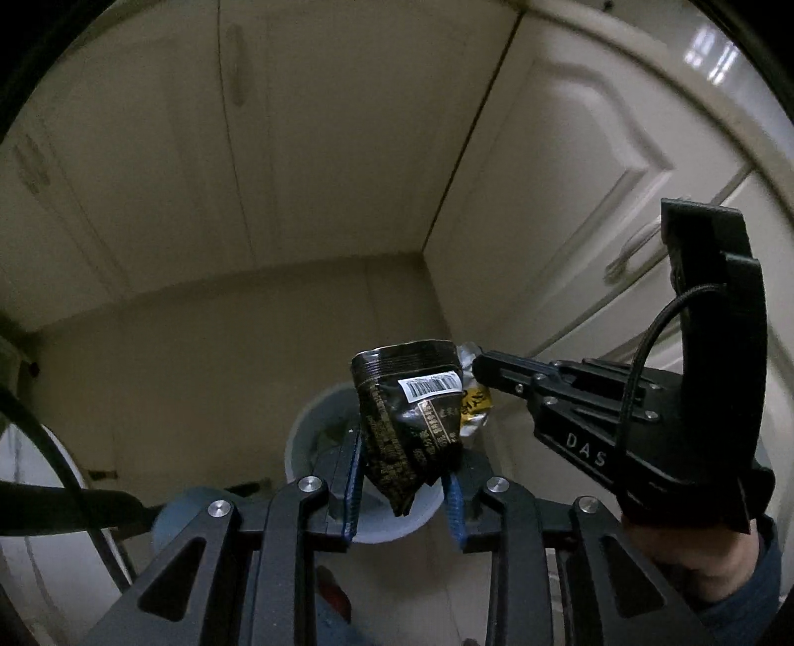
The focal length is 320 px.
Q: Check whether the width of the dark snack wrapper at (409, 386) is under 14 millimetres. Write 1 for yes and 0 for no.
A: 0
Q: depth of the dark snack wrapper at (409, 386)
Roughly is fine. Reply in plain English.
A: The camera is 98 millimetres from the dark snack wrapper at (409, 386).
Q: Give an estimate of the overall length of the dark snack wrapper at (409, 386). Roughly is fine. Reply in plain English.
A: I make the dark snack wrapper at (409, 386) about 46 millimetres.
